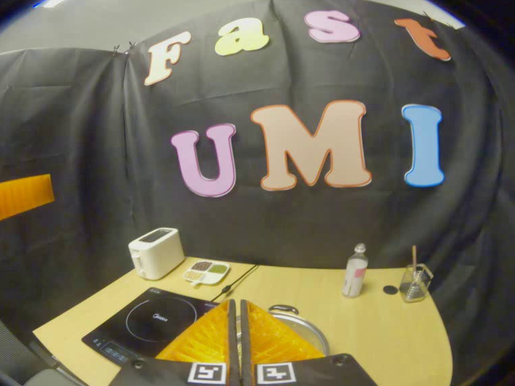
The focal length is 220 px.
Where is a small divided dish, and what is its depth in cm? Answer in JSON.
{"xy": [206, 272], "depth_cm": 78.4}
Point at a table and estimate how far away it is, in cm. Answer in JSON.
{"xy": [393, 342], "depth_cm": 33.5}
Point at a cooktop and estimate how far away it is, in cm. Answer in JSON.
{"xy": [146, 321], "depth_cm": 46.0}
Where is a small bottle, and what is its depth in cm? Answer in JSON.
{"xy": [355, 271], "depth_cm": 54.8}
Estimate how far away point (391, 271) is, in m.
0.64
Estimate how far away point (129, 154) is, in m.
0.95
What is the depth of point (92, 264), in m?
0.85
